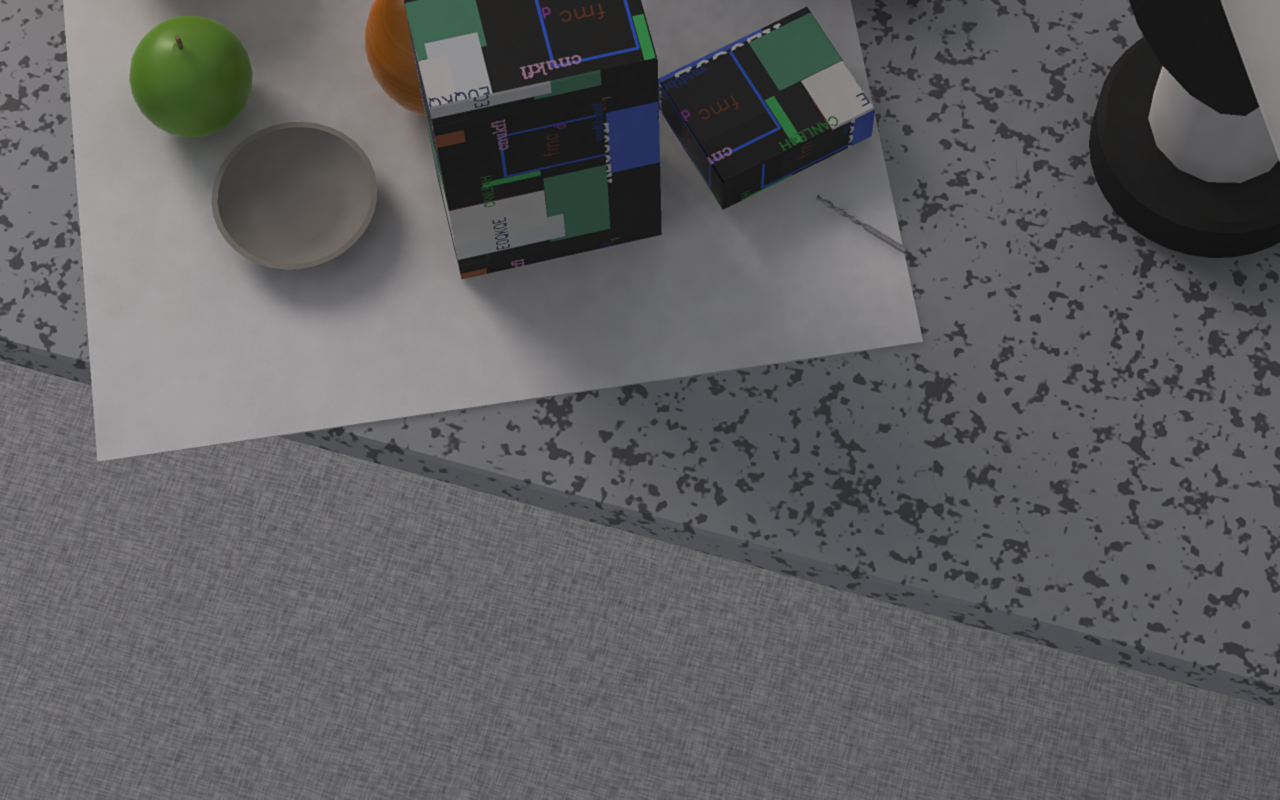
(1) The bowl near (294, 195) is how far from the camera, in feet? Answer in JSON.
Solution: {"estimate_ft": 4.3}
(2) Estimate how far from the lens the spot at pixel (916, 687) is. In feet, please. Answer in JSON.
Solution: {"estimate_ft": 6.8}
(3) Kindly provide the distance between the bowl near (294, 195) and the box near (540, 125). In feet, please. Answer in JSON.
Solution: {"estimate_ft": 0.6}
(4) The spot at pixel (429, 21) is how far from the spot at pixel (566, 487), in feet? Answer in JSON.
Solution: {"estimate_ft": 0.8}
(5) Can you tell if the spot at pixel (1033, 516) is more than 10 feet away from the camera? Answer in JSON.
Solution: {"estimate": false}
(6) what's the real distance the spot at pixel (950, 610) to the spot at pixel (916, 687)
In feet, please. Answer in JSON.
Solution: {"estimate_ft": 2.8}
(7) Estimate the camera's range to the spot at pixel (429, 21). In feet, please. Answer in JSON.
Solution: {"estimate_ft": 3.8}
